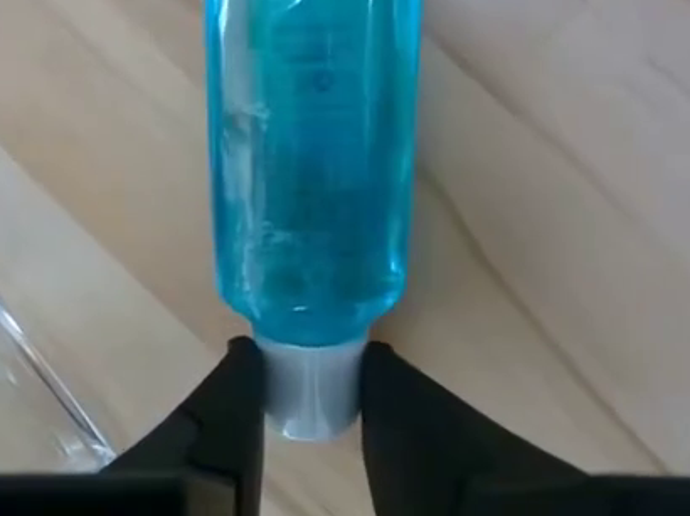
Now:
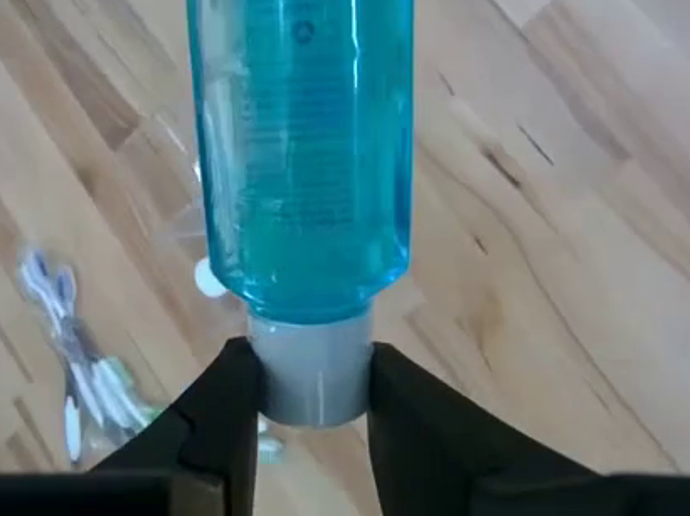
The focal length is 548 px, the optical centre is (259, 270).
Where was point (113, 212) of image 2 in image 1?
out of view
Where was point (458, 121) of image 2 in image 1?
out of view
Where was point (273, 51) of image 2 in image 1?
moved
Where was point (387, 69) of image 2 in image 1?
moved
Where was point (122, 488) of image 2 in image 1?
on the gripper
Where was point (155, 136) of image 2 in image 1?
out of view
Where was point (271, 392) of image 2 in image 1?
on the gripper
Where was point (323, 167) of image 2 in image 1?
moved
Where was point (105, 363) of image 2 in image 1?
out of view
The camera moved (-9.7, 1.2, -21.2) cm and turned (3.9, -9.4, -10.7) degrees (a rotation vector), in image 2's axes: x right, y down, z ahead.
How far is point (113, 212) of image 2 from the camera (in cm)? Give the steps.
Same point in image 1: out of view, so can't triangulate
Depth by eye: about 44.6 cm
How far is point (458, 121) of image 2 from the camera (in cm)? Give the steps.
Same point in image 1: out of view, so can't triangulate
Depth by eye: about 31.8 cm
